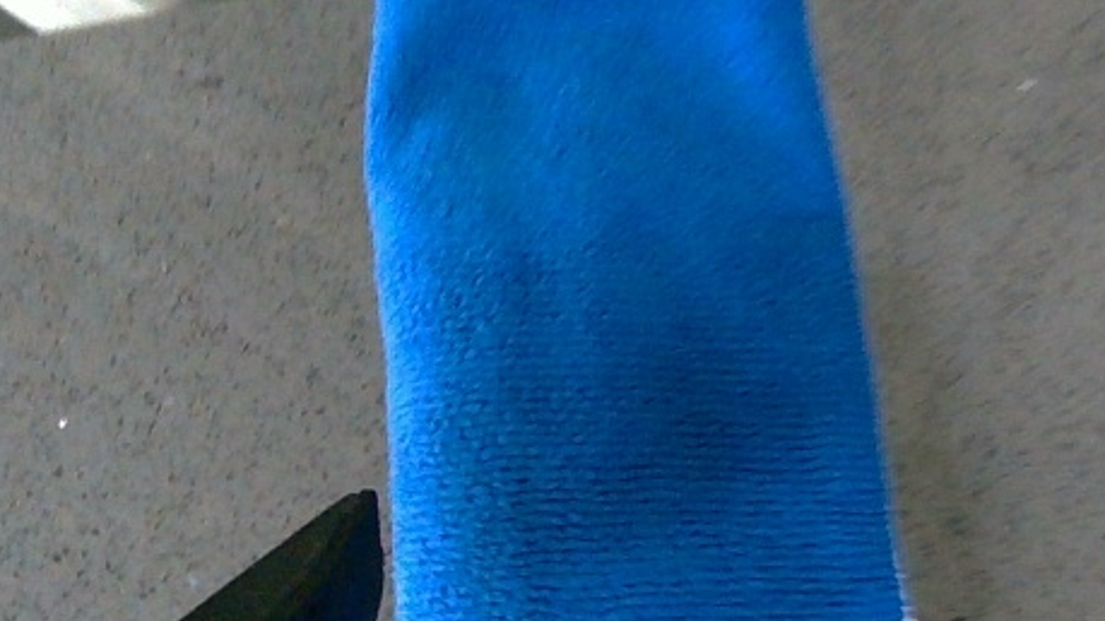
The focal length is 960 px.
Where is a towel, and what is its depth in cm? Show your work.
Position in the image: (631, 417)
Endpoints: (389, 412), (875, 384)
Span in the image = sqrt((875 - 389)^2 + (412 - 384)^2) = 487 px
Physical span ≈ 9.0 cm
Depth = focal length * physical span / span in the image = 960 * 9.0 / 487 = 17.7 cm
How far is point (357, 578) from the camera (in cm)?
9.5
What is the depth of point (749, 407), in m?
0.175
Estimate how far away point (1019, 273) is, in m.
0.338
